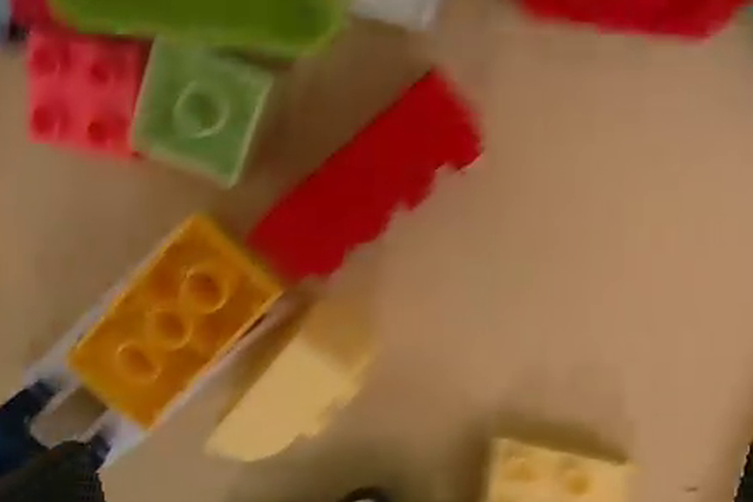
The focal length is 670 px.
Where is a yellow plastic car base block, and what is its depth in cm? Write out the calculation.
Pixel: (202, 290)
Endpoints: (128, 284), (212, 362)
Span in pixels = sqrt((212 - 128)^2 + (362 - 284)^2) = 115 px
Real span: about 3.2 cm
Depth = focal length * real span / span in pixels = 670 * 3.2 / 115 = 18.6 cm
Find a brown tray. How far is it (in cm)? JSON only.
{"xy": [623, 285], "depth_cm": 20.7}
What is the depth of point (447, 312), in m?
0.216
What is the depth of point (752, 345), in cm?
20.9
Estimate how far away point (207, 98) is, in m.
0.183
